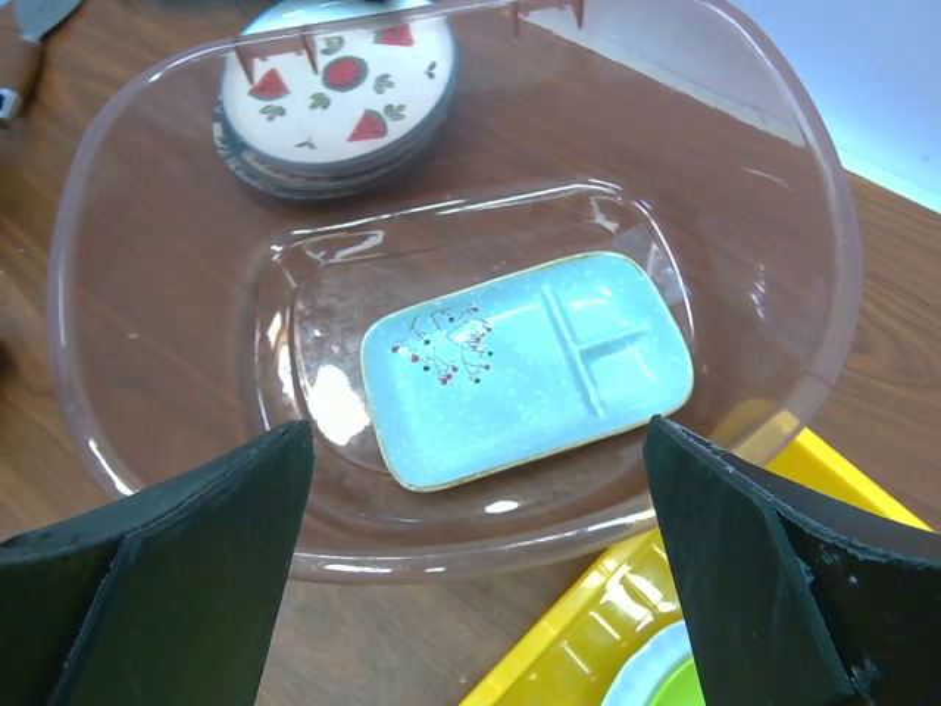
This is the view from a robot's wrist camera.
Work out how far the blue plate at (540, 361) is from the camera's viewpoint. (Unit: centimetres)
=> about 41.7 cm
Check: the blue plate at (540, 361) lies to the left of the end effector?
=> no
